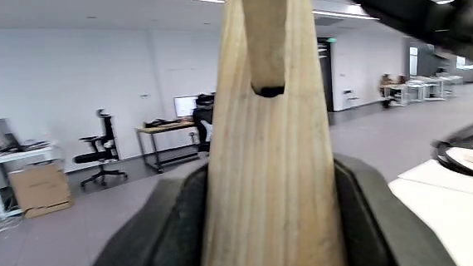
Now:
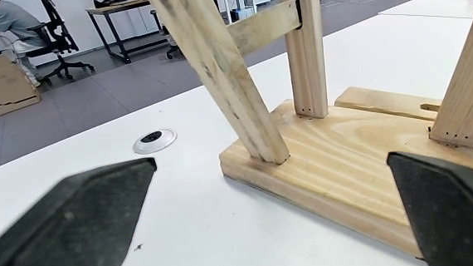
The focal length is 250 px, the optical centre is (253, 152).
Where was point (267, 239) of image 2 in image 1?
out of view
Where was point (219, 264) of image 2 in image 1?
out of view
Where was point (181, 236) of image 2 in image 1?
out of view
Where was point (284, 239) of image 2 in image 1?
out of view
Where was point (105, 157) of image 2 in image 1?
out of view
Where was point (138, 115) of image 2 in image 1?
out of view
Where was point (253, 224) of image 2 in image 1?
out of view
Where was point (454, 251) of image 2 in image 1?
on the gripper
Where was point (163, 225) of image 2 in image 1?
out of view
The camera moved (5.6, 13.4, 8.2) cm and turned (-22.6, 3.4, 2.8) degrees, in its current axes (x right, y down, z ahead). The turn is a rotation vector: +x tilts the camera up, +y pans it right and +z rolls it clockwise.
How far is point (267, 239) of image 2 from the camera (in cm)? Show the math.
Same point in image 1: out of view, so can't triangulate
Estimated depth ≈ 20.4 cm
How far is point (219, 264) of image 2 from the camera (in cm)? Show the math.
Same point in image 1: out of view, so can't triangulate
Estimated depth ≈ 19.4 cm
